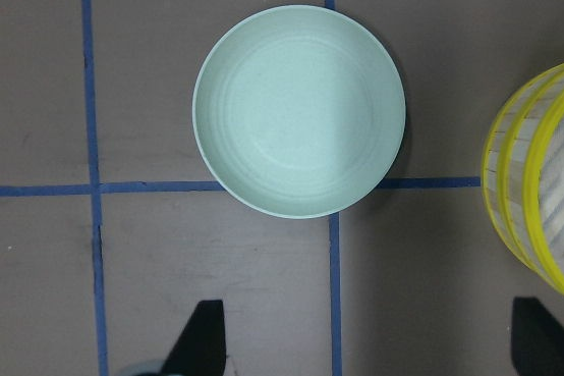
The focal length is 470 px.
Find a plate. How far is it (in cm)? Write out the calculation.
Position in the image: (299, 97)
Opposite edges: (192, 111), (404, 111)
Apparent size = 404 - 192 = 212 px
True size ≈ 20.0 cm
Distance = focal length * true size / apparent size = 470 * 20.0 / 212 = 44.3 cm
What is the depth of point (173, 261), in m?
0.481
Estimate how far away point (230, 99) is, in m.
0.466
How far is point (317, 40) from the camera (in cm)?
45.8
